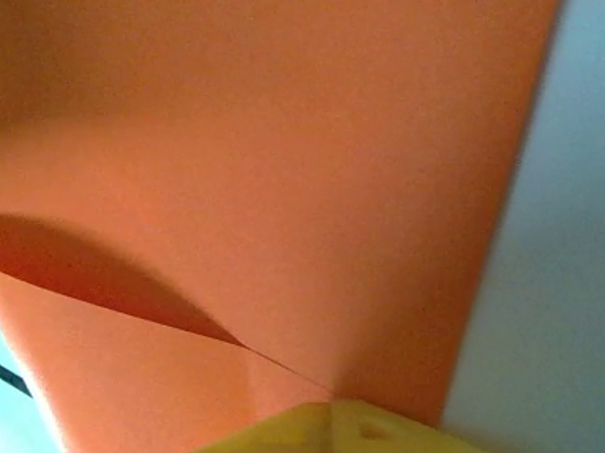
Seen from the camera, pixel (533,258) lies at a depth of 0.072m.
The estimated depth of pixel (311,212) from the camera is 0.088m.
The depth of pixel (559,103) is 0.066m.
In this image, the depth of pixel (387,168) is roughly 0.080m.
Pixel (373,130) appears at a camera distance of 0.080m.
